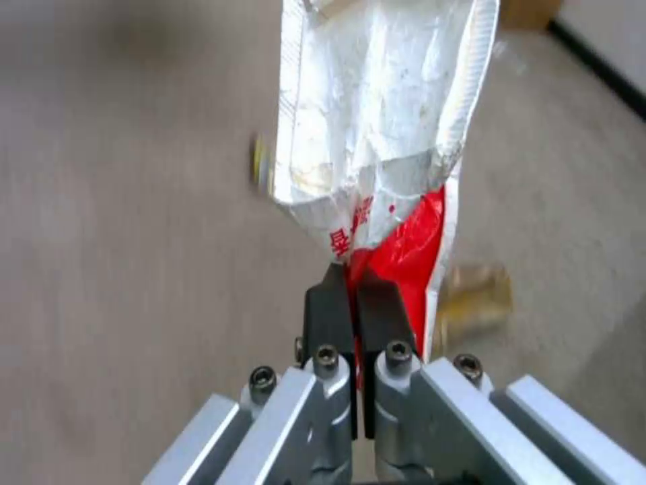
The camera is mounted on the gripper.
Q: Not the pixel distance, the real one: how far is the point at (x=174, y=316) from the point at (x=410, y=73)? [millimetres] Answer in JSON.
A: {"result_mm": 267}
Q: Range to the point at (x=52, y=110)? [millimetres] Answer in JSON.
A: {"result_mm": 351}
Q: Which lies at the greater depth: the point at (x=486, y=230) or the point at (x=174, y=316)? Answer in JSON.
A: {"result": "point at (x=486, y=230)"}
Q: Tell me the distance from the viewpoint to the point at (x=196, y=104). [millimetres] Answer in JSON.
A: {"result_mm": 425}
